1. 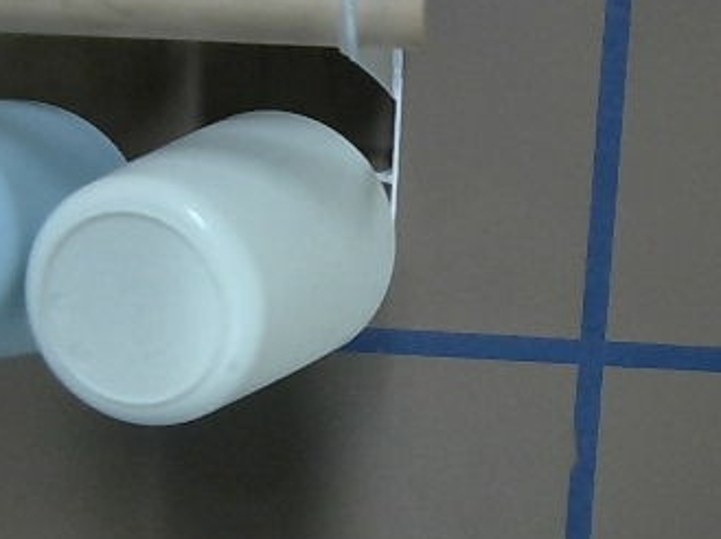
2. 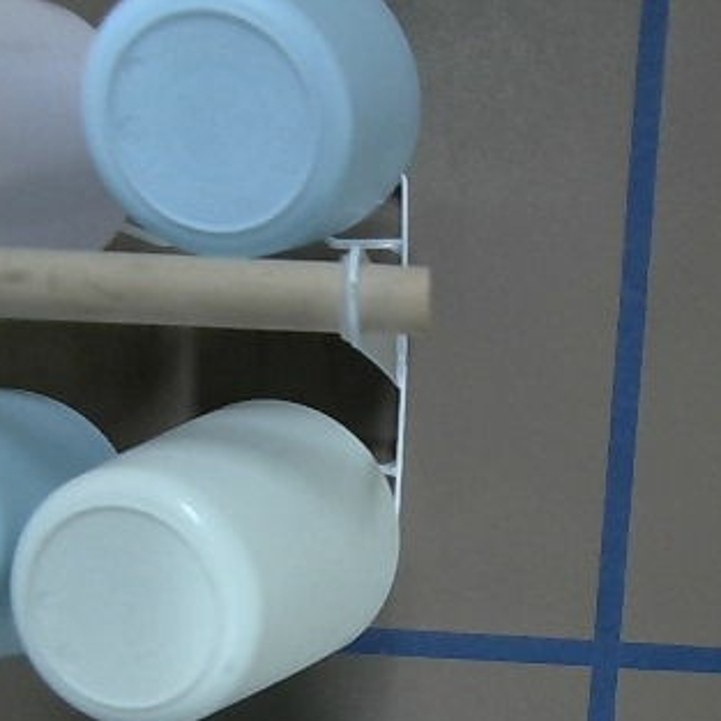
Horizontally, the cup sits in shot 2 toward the left.
